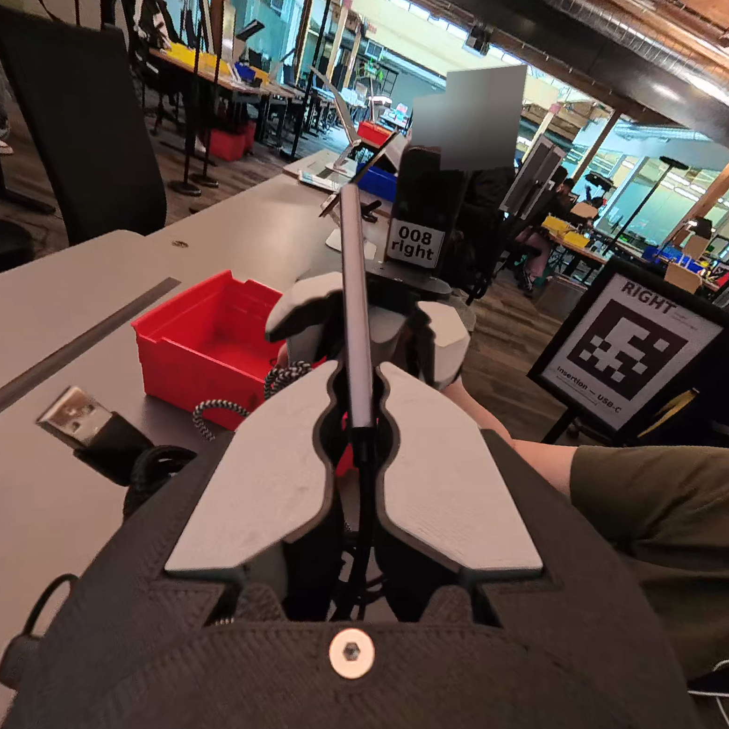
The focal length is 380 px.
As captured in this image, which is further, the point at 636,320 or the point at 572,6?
the point at 572,6

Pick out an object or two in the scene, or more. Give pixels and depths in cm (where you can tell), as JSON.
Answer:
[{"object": "braided cable", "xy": [216, 404]}, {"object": "hub", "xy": [358, 312], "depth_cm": 13.0}, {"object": "grey table", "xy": [12, 331], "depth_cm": 46.5}, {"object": "USB-A plug", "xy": [75, 416], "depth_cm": 16.3}, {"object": "stand", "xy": [628, 351], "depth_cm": 75.6}, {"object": "red bin", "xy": [206, 331], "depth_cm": 56.7}]

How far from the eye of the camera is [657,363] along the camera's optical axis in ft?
2.375

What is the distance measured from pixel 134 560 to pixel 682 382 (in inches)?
35.30

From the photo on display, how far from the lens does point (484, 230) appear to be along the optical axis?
2.044 meters

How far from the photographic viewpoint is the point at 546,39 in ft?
16.437

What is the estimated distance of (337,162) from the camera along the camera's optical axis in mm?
2312

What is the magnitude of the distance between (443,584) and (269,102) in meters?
6.105

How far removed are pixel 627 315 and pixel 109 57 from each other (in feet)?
4.197

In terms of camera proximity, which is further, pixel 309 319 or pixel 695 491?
pixel 695 491

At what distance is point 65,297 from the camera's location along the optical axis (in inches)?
21.72

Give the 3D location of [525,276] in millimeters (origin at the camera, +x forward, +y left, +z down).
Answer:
(4695, -1975, -1039)

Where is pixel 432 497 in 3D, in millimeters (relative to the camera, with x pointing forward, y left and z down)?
(75, -14, 28)

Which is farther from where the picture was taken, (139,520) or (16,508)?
(16,508)

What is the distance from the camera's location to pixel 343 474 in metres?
0.468

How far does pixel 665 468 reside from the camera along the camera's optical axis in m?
0.368

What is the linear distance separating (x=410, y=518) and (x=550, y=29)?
674.6 cm

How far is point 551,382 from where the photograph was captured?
882 mm
